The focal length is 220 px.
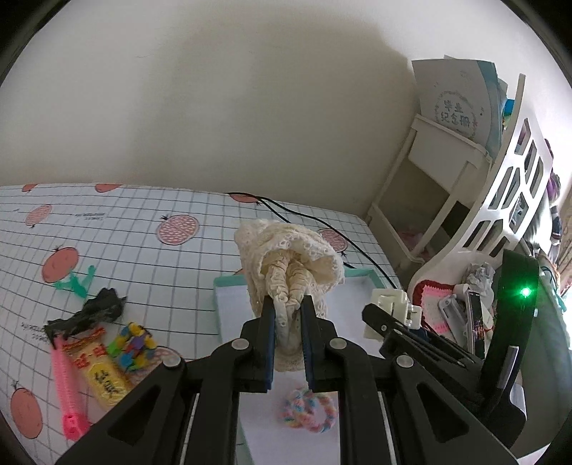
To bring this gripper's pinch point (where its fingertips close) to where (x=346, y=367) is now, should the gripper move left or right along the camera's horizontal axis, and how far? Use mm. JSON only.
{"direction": "right", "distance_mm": 21}

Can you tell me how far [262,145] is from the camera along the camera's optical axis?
1.391 feet

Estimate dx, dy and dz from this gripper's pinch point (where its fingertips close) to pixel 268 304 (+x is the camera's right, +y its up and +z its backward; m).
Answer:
(-0.008, 0.007, 0.027)

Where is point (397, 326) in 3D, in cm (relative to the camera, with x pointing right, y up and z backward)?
(8.9, -6.3, -15.0)

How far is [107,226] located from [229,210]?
0.209 metres

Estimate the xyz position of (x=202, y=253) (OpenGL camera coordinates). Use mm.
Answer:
(-110, -9, -281)

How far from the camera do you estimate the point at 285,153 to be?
17.53 inches

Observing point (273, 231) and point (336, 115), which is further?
point (336, 115)

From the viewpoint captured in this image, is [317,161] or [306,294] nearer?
[306,294]

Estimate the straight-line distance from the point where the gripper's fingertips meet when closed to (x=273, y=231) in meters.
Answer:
0.046

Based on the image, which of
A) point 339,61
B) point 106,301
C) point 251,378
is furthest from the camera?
point 339,61

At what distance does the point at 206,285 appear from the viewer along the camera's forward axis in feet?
0.813

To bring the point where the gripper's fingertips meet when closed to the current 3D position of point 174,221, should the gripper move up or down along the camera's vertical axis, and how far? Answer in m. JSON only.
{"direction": "up", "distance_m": 0.073}

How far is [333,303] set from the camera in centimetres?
27.6

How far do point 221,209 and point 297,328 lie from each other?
297 mm

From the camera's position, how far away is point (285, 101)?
36.5cm

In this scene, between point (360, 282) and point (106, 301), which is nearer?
point (106, 301)

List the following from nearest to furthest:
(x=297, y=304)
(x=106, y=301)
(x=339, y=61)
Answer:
(x=297, y=304), (x=106, y=301), (x=339, y=61)

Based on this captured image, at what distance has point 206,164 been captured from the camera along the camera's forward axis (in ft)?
1.408

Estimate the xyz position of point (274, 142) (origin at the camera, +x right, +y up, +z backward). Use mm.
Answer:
(-23, 217, -425)

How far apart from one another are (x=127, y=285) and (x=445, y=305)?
519 millimetres

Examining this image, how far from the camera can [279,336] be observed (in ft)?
0.340

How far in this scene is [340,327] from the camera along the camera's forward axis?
0.830ft

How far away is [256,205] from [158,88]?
0.319 metres

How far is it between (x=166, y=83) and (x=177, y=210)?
26.0cm

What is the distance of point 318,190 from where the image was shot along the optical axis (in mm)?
520

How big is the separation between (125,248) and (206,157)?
0.871ft
